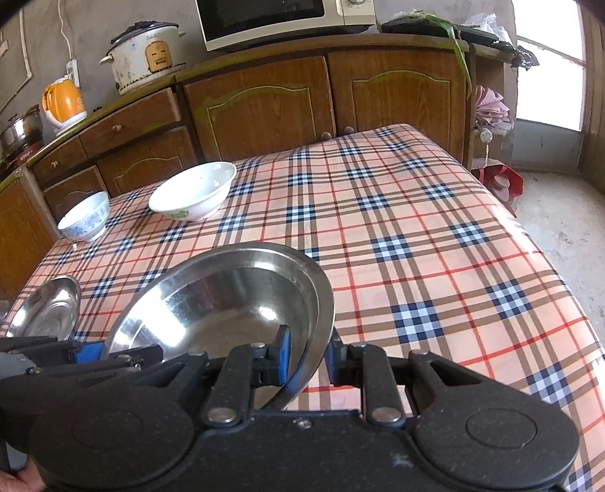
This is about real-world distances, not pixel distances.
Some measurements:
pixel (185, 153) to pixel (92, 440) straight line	82.3 cm
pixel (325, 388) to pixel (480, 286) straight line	17.8 cm
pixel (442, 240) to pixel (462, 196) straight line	10.6 cm
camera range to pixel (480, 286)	23.8 cm
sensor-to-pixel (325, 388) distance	20.1 cm
